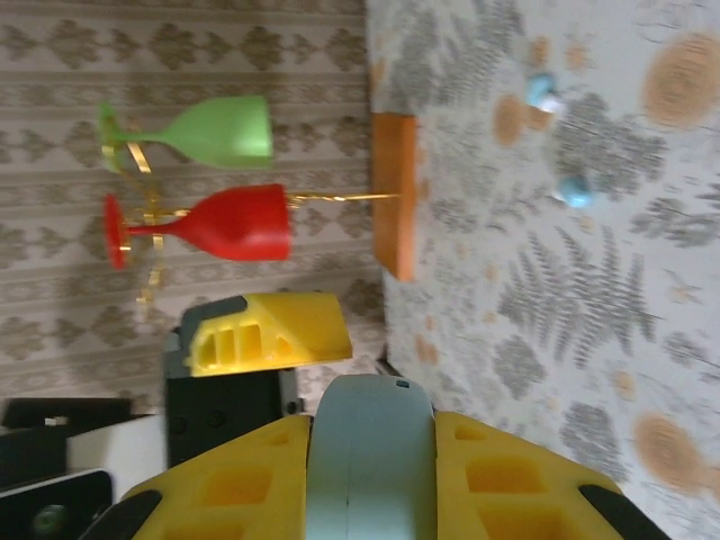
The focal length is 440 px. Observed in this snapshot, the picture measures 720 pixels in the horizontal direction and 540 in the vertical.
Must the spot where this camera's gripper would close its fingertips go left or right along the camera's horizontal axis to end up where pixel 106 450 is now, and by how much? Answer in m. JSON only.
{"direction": "left", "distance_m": 0.098}

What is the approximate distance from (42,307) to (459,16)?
0.70 meters

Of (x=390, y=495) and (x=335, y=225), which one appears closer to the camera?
(x=390, y=495)

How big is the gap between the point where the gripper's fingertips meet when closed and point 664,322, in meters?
0.21

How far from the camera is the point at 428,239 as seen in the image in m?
0.53

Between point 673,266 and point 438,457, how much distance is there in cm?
21.5

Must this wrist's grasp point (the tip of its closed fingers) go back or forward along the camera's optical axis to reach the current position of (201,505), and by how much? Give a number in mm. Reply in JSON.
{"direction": "back", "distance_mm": 29}

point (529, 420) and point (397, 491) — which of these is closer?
point (397, 491)

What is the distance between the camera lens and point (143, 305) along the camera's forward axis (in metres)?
0.70

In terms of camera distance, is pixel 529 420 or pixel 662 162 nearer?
pixel 662 162

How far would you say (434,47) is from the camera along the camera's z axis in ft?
1.50

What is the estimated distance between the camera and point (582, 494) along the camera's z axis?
0.198ft

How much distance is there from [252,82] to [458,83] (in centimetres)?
41.5

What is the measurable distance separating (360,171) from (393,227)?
0.22 metres

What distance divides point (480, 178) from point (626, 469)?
0.821 ft

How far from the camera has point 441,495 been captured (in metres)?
0.07

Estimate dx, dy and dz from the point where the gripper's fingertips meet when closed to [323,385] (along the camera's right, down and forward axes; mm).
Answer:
(-74, 175, 706)

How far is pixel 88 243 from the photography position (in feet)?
2.21

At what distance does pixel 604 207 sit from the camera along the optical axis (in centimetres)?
26.4

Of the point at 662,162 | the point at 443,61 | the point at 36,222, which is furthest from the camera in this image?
the point at 36,222

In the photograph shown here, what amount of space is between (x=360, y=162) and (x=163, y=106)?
326mm

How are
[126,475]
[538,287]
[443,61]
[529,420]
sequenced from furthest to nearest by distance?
1. [443,61]
2. [529,420]
3. [538,287]
4. [126,475]

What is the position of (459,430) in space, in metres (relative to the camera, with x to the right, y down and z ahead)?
(0.018, 0.030, 0.082)

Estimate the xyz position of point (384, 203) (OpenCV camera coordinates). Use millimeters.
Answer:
(29, -93, 618)

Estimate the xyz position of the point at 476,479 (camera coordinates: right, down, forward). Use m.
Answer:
(0.017, 0.032, 0.067)

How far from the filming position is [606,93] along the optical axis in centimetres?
25.4

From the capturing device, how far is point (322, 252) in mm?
771
